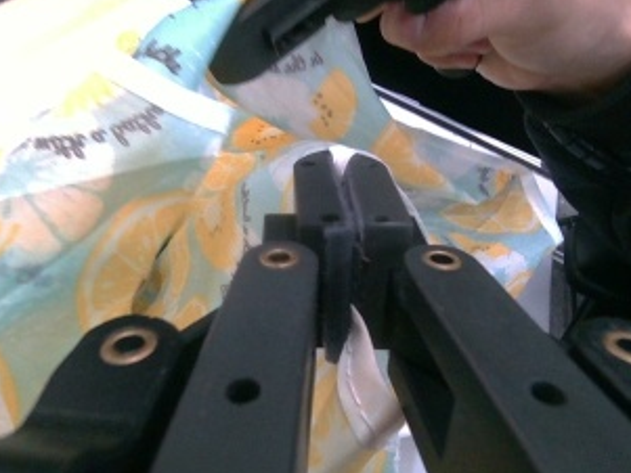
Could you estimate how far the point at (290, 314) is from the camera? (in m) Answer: 0.067
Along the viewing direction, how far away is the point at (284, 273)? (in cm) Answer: 7.7
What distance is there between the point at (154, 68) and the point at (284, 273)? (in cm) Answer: 8.3
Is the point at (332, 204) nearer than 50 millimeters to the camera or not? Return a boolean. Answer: false
